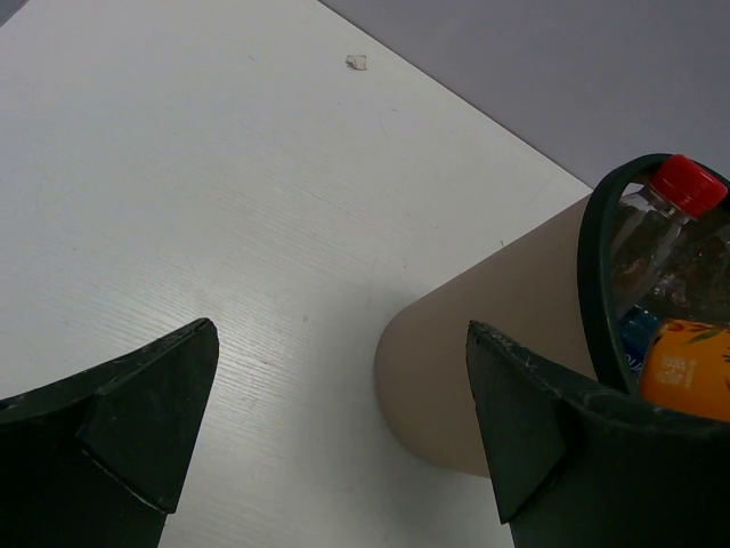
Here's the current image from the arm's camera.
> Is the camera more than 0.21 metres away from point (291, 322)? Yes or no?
Yes
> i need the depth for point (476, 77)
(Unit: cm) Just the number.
53.6
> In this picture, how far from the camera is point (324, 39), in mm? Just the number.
499
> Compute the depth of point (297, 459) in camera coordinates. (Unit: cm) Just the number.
35.3
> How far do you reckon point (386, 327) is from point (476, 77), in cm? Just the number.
33.1
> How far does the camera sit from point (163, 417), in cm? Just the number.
11.0
